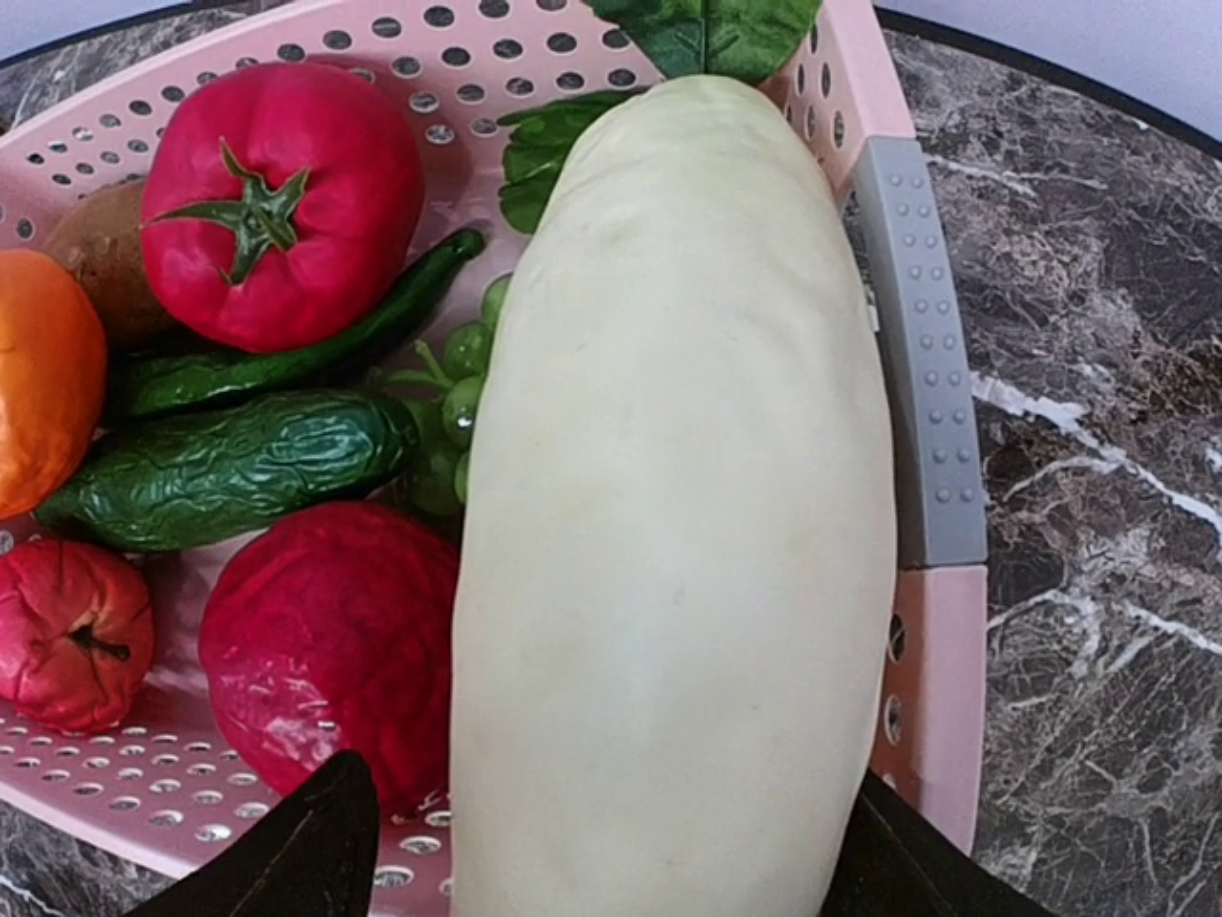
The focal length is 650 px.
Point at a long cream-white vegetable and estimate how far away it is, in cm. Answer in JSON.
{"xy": [676, 587], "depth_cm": 6.5}
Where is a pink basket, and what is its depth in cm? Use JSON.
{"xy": [155, 791], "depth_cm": 12.5}
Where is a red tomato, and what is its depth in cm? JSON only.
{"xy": [287, 180], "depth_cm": 12.9}
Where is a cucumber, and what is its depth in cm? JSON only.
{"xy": [180, 482], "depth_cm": 14.8}
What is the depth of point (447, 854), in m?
0.112
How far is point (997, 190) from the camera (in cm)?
18.5
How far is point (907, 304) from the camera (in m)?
0.099
